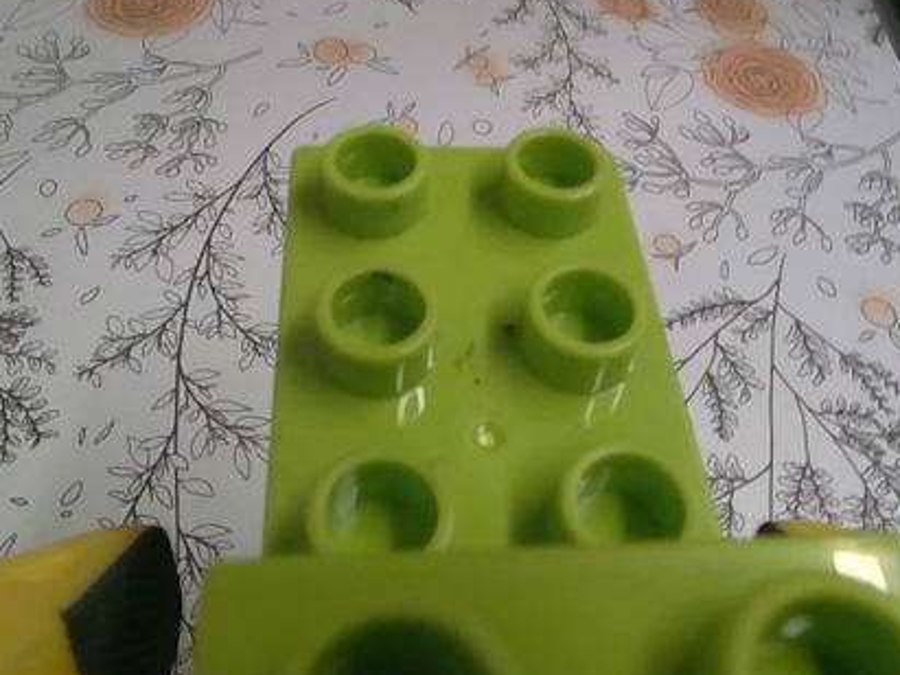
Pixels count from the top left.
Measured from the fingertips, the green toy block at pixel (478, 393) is 25 millimeters away.
